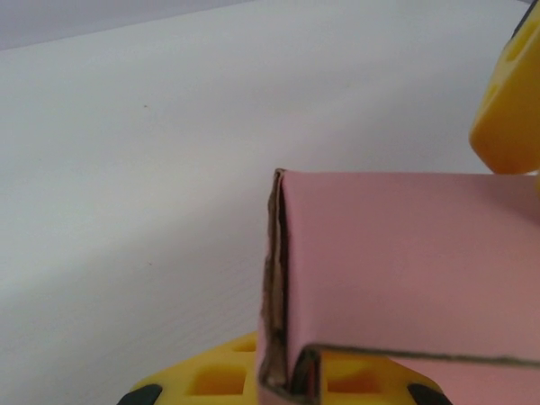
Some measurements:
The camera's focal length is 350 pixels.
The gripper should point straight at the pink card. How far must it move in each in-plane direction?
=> Go 1.3 inches right and 1.1 inches up.
